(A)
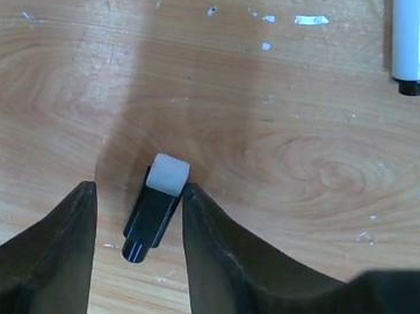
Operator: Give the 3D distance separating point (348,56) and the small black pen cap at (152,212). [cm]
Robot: 7.5 centimeters
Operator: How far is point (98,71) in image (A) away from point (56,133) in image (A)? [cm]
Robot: 2.8 centimeters
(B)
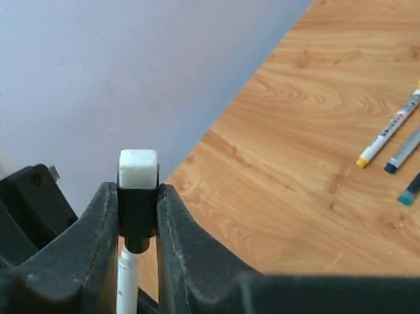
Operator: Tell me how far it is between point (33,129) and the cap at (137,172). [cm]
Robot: 67.0 centimeters
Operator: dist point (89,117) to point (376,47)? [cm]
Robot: 45.6 centimeters
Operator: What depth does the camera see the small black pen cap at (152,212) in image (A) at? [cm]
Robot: 14.7 centimeters
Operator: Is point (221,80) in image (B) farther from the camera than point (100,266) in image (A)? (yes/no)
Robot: yes
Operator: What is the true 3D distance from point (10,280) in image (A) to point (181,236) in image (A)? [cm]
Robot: 9.6 centimeters
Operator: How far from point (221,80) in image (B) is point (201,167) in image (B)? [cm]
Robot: 19.8 centimeters
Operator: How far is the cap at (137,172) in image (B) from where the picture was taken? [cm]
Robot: 12.9 centimeters
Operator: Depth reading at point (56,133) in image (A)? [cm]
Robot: 14.4 centimeters
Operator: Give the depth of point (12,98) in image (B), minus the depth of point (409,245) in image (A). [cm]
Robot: 55.0 centimeters
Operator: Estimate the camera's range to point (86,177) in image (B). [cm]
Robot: 79.7 centimeters
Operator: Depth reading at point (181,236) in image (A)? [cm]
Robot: 16.3 centimeters
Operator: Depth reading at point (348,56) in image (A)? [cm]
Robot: 12.8 centimeters
